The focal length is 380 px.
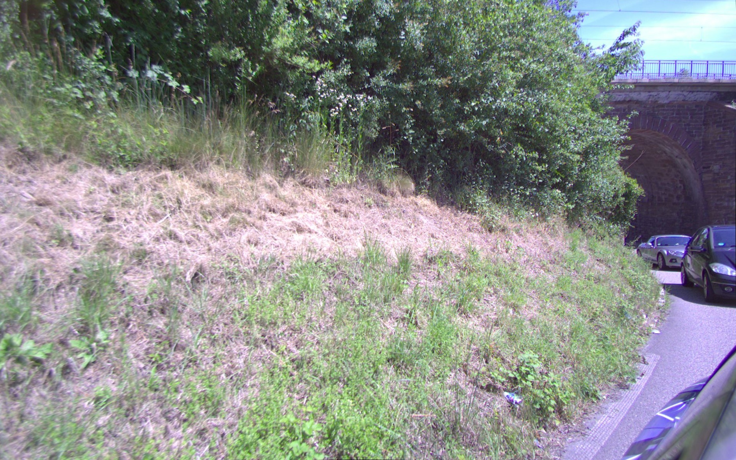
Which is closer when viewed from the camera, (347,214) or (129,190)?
(129,190)

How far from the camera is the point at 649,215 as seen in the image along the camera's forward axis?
28235 mm

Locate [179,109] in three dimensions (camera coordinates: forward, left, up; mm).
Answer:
(3636, 1757, 1069)

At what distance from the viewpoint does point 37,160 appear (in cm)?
275

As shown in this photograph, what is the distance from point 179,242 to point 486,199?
17.7 feet

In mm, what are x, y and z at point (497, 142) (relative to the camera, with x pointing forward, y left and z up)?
(7487, -2649, 1569)

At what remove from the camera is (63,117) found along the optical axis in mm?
2987

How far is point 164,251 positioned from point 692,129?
95.4 feet

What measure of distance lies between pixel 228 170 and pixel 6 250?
1.93 m

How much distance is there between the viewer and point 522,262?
5492 mm

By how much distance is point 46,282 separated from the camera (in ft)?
6.59

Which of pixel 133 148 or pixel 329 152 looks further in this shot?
pixel 329 152

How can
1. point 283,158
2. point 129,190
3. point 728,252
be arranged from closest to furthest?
point 129,190, point 283,158, point 728,252

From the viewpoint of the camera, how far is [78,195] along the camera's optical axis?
2.66 m

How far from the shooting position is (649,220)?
28.2 m

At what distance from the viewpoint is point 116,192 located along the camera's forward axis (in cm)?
290

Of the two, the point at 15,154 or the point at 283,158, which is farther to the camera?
the point at 283,158

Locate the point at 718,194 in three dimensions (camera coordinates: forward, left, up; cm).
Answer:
(2195, -2047, 175)

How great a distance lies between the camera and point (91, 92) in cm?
324

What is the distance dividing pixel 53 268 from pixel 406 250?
2951mm

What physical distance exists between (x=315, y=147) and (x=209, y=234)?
1996 mm

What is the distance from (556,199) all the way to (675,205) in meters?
22.2

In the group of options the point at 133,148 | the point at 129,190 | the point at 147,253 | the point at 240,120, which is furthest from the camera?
the point at 240,120
